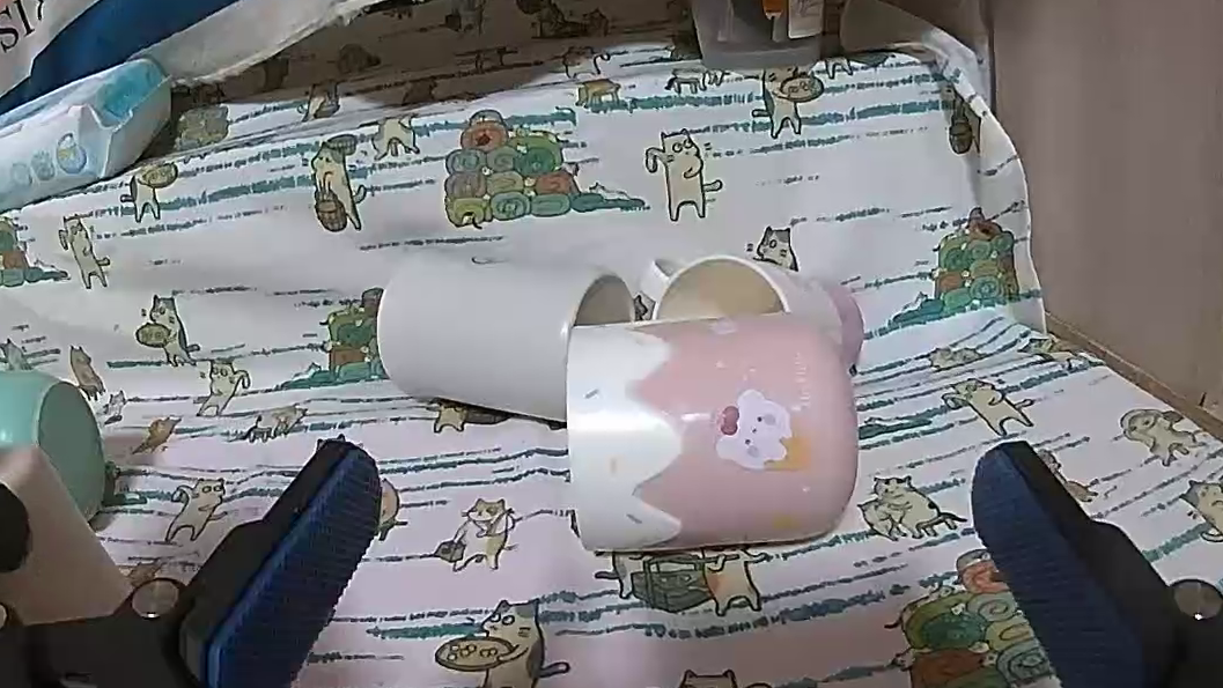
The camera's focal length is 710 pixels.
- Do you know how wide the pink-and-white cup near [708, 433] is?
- 3.6 inches
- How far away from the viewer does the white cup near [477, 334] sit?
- 12.7 inches
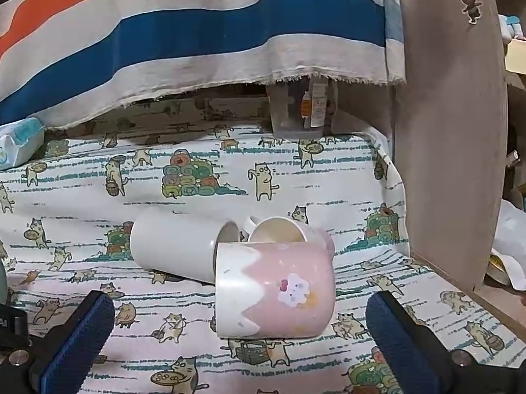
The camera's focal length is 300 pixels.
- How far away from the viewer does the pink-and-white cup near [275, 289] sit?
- 8.5 inches
